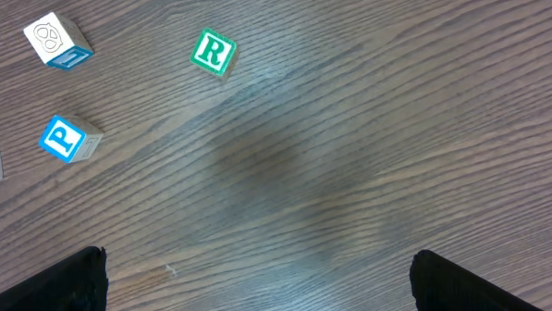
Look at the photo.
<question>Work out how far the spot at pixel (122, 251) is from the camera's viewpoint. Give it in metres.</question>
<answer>0.283 m</answer>
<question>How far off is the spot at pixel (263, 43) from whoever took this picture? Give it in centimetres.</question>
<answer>26.8 cm</answer>
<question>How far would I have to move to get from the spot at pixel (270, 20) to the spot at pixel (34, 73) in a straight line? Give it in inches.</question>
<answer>8.5 in</answer>
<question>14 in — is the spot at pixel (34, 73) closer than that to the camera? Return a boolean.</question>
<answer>True</answer>
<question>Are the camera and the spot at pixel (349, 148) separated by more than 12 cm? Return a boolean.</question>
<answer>True</answer>
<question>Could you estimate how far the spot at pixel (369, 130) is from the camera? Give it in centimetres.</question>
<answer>28.2 cm</answer>
